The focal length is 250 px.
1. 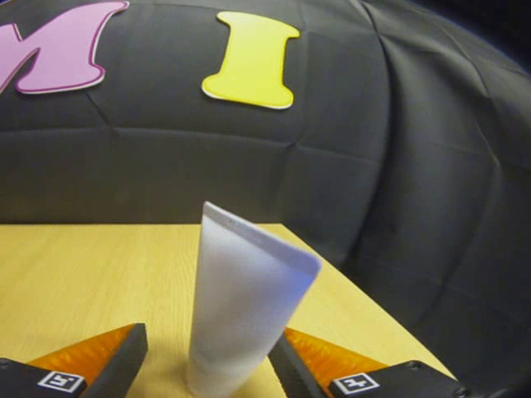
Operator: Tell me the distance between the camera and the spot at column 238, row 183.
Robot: 18.0 in.
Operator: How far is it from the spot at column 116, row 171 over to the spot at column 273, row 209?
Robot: 12.3 in.
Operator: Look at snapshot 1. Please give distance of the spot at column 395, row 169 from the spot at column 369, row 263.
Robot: 11.7 in.
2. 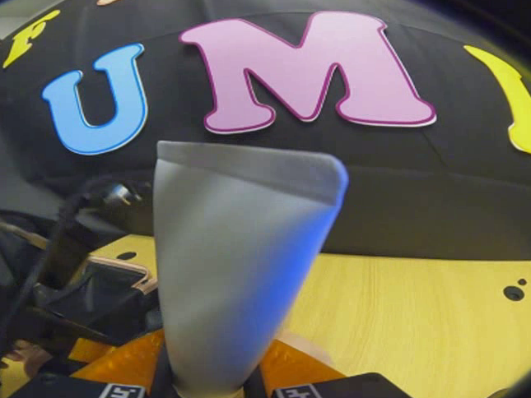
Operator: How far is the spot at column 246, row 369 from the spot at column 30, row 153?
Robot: 30.8 in.
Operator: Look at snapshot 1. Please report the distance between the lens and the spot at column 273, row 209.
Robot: 20.4 in.
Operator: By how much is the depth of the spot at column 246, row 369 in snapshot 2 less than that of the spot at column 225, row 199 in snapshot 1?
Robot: 15.3 in.
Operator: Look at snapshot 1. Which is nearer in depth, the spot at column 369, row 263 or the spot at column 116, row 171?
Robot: The spot at column 116, row 171.
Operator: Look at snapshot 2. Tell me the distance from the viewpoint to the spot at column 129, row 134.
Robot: 18.1 in.
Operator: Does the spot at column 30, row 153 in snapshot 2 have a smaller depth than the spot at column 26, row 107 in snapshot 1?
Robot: Nope.
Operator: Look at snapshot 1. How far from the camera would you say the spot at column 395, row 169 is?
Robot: 22.5 in.
